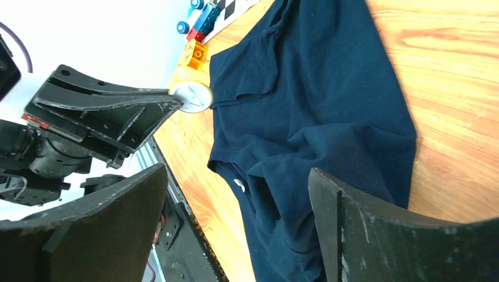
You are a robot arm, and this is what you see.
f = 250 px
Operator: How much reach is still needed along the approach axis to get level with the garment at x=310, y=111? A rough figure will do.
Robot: 5in
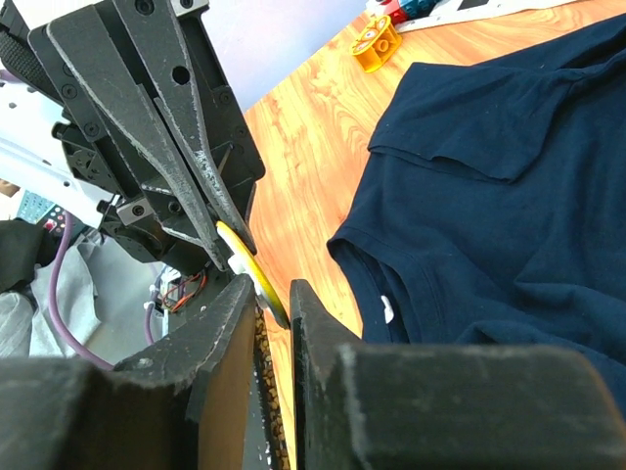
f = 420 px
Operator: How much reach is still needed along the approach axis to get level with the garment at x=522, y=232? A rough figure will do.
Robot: 4in
